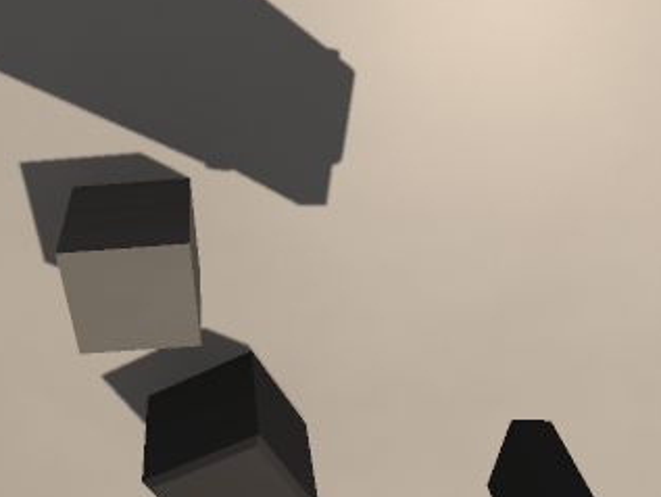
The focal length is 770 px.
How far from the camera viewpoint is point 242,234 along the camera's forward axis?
143mm

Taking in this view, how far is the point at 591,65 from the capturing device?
0.135 m

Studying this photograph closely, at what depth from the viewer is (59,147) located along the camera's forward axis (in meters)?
0.128

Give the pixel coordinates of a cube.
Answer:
(132, 266)

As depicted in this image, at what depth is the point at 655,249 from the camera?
0.159m

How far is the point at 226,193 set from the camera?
0.138m
